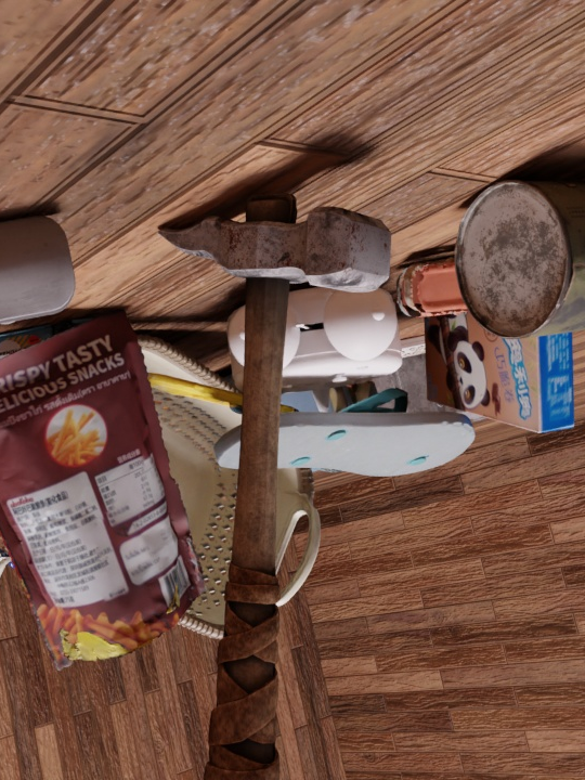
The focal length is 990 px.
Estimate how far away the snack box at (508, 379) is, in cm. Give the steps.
Opposite edges: (425, 358), (573, 386)
True size parallel to the image plane ≈ 11.7 cm
Size in pixels = √((573 − 425)² + (386 − 358)²) = 151 px
Depth = focal length × true size ÷ size in pixels = 990 × 11.7 ÷ 151 = 76.7 cm
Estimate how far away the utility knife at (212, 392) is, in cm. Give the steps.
Opposite edges: (148, 379), (292, 412)
True size parallel to the image plane ≈ 10.9 cm
Size in pixels = √((292 − 148)² + (412 − 379)²) = 148 px
Depth = focal length × true size ÷ size in pixels = 990 × 10.9 ÷ 148 = 72.9 cm
